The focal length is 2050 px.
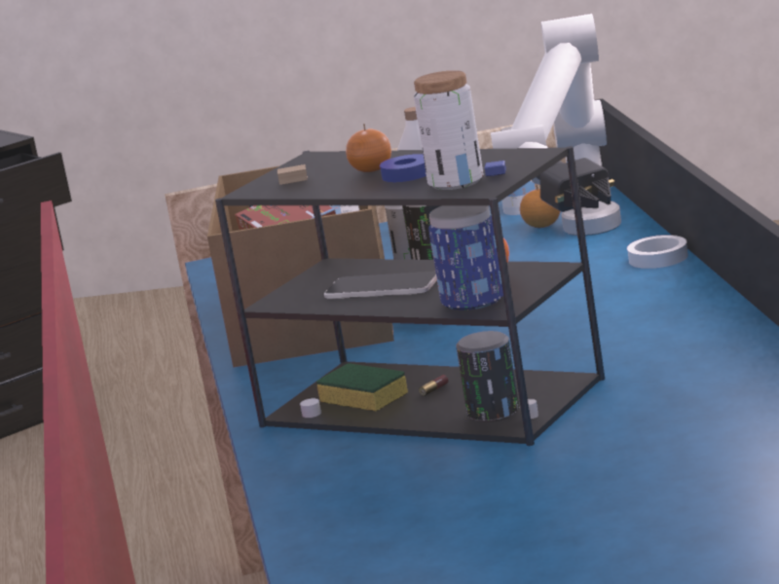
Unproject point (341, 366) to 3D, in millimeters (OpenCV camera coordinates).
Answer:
(-74, 115, 3152)

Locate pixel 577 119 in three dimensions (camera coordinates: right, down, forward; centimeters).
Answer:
(32.7, -30.0, 355.4)

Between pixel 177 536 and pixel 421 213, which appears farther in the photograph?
pixel 177 536

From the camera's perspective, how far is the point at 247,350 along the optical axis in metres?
2.948

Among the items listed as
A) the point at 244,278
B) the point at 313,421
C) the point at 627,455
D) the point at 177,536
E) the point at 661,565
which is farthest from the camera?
the point at 177,536

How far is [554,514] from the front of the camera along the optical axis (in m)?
2.538

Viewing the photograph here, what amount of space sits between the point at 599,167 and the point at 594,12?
8.383 ft

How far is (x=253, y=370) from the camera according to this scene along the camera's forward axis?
295.8cm

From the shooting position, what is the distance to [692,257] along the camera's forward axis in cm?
341.0

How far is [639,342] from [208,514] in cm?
164.9

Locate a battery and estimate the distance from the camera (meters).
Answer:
(433, 385), 2.978 meters

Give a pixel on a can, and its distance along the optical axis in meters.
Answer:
(487,376), 2.811 meters

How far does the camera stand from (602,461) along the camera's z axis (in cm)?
266.8

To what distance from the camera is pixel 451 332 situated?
3.249 m

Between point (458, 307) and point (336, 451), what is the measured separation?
0.894ft

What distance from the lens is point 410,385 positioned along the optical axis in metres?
3.023

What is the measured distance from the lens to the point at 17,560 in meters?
4.402

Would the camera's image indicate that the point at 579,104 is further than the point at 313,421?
Yes

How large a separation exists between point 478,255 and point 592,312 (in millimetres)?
246
